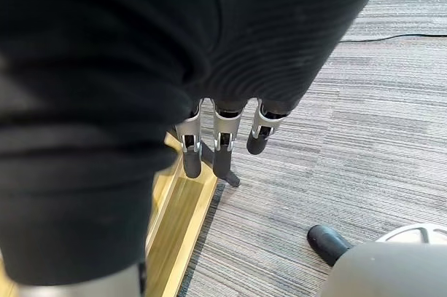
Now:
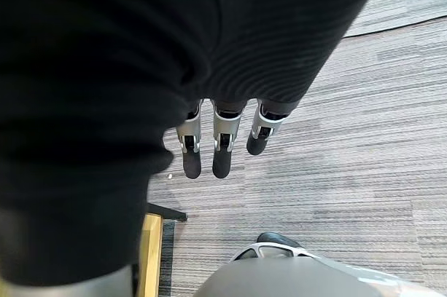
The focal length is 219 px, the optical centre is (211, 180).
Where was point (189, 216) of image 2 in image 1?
[241, 184]
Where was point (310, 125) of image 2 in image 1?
[415, 127]
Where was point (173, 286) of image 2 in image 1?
[206, 244]
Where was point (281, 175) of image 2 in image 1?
[360, 173]
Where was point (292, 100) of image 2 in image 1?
on the gripper
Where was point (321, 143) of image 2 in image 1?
[421, 152]
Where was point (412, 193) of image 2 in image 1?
out of view
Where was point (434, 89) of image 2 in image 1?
out of view
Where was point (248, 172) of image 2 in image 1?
[322, 158]
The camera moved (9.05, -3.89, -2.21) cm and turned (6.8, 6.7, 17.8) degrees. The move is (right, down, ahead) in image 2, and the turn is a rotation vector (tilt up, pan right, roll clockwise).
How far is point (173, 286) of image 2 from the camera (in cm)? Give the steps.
Match in image 1: (206, 244)
Lens distortion: small
With the camera's turn undone = (206, 244) rotated by (-6.8, -6.7, -17.8) degrees = (205, 276)
Parallax in x = 205 − 173 = 32 px
Pixels from centre = 205 − 211 = -6 px
Depth = (focal length × move right − pixels from centre × move ahead) ÷ parallax = (219 × 9.05 − (-6) × (-2.21)) ÷ 32 = (1981.95 − 13.26) ÷ 32 = 1968.69 ÷ 32 = 61.5 cm
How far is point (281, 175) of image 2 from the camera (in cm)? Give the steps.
Match in image 1: (360, 173)
Lens distortion: small
With the camera's turn undone = (360, 173) rotated by (-6.8, -6.7, -17.8) degrees = (320, 160)
Parallax in x = 320 − 281 = 39 px
Pixels from centre = 320 − 211 = 109 px
Depth = (focal length × move right − pixels from centre × move ahead) ÷ parallax = (219 × 9.05 − 109 × (-2.21)) ÷ 39 = (1981.95 − (-240.89)) ÷ 39 = 2222.84 ÷ 39 = 57.0 cm
